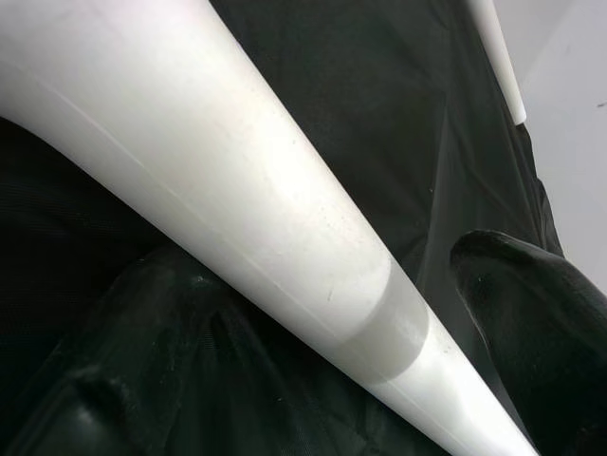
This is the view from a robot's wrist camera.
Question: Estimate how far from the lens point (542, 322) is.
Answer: 65 millimeters

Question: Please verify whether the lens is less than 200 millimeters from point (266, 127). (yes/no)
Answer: yes

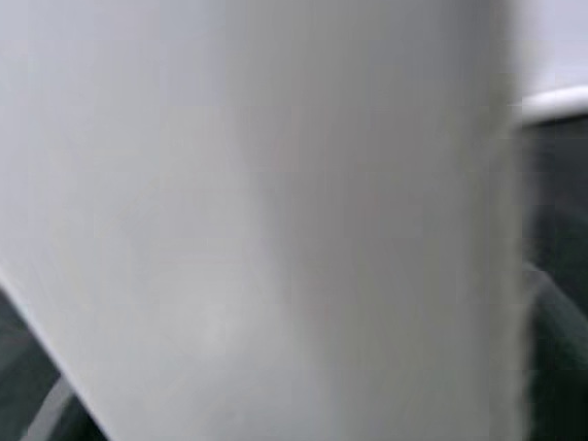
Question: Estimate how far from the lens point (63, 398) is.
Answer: 57 millimeters

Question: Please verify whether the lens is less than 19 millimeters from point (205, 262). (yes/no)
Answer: no

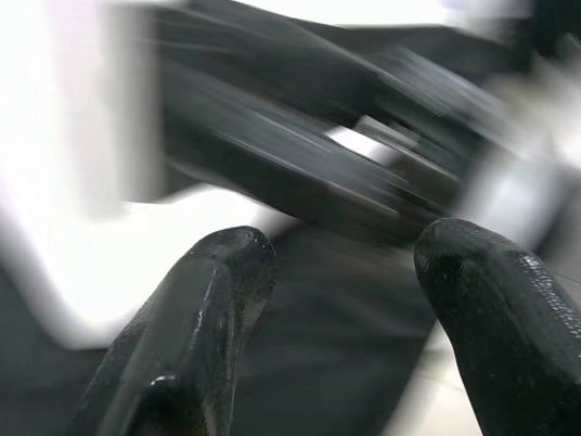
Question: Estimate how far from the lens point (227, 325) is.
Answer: 70 millimeters

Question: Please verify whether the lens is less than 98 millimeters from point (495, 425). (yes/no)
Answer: yes

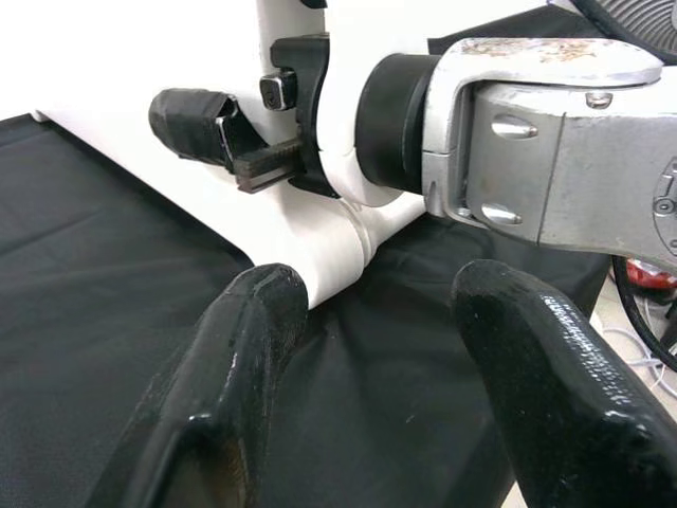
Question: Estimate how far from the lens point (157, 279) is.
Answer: 261 millimeters

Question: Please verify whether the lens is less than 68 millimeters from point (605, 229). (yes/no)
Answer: no

